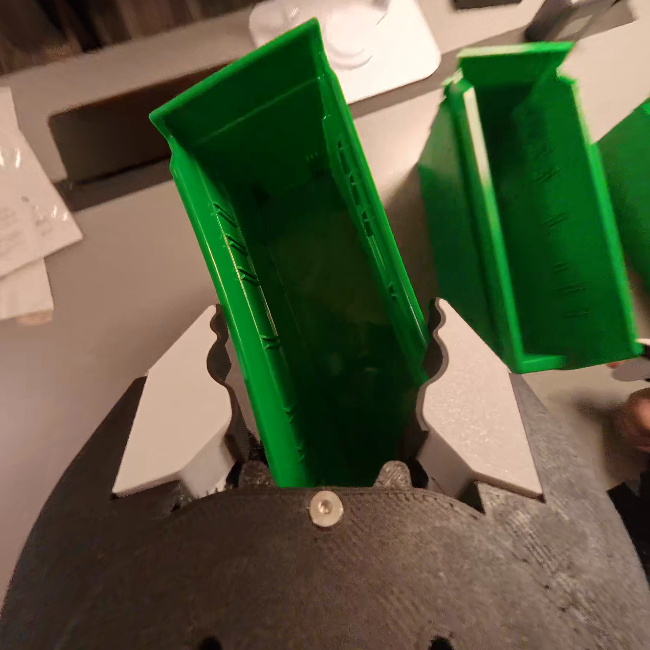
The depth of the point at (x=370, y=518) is 4.9 cm.
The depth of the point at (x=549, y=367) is 24.1 cm.
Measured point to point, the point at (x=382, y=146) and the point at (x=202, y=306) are 31.1 cm apart.
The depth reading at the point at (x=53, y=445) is 30.4 cm.
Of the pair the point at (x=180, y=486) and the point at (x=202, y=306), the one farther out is the point at (x=202, y=306).
